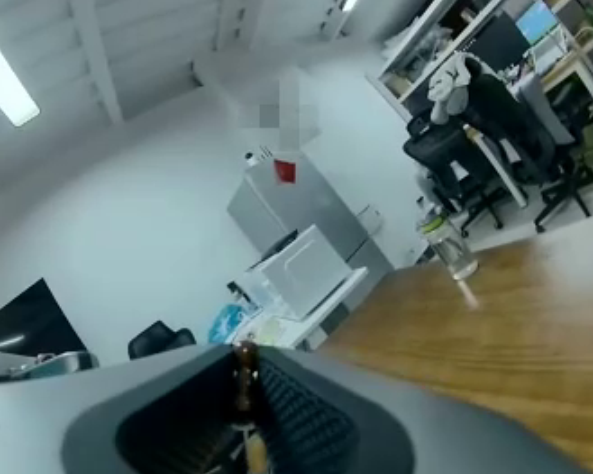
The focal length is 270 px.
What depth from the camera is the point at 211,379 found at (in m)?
0.088

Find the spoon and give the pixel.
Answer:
(242, 364)

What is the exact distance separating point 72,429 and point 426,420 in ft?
0.263

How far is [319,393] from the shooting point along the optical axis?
0.241 feet

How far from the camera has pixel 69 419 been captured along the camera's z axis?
43mm

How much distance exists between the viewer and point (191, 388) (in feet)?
0.250

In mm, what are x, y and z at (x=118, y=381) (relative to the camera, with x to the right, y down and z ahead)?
(-49, 43, 64)

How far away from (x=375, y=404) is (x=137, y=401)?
6.1 cm

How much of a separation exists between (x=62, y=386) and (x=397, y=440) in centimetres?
8.4

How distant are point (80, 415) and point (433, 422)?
0.083 meters

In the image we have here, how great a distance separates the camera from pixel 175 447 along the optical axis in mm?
67

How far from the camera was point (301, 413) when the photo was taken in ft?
0.261

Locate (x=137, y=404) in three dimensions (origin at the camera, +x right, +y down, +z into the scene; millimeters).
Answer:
(-37, 43, 56)

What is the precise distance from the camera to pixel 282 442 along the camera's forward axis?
0.090 metres

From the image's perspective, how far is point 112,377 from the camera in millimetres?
65
